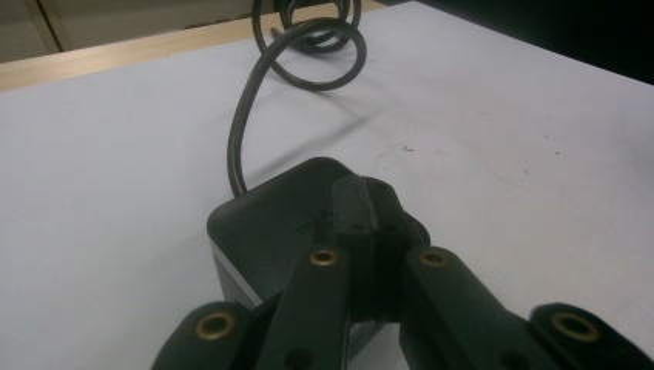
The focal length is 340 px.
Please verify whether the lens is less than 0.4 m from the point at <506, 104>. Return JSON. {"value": true}
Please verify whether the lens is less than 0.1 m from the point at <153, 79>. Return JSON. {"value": false}
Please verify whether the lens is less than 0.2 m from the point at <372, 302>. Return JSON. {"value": true}
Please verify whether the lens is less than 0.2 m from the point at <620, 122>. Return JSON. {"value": false}
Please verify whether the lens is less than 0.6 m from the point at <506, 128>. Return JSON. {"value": true}
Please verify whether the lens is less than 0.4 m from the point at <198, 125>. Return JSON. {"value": true}
